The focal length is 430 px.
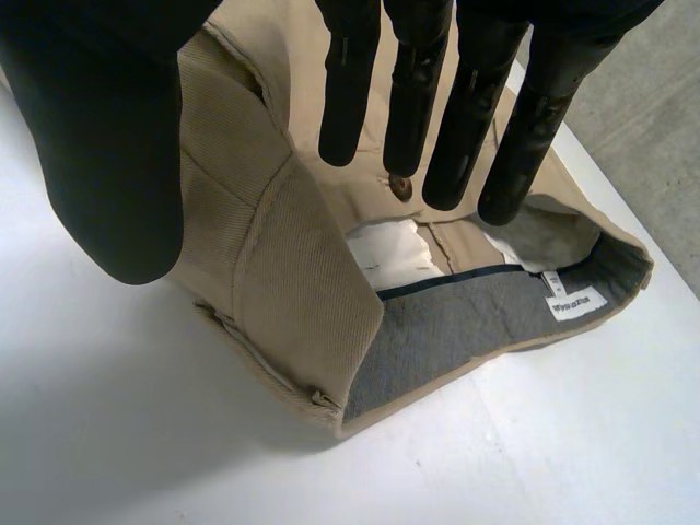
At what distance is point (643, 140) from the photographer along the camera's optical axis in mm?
614

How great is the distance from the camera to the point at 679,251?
22.86 inches

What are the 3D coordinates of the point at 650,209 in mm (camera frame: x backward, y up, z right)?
(-607, 70, 433)

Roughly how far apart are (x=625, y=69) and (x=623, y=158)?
13.1cm

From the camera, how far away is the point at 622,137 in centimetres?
63.3

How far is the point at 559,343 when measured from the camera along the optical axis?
379 mm

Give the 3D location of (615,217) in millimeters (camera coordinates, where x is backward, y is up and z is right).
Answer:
(-587, 57, 369)

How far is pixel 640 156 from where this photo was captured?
0.616 m

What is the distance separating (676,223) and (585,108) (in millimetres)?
222

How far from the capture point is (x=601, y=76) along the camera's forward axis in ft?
2.156

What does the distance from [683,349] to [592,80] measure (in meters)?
0.430

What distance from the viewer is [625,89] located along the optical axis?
24.86 inches

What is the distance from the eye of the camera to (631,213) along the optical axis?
24.13 inches
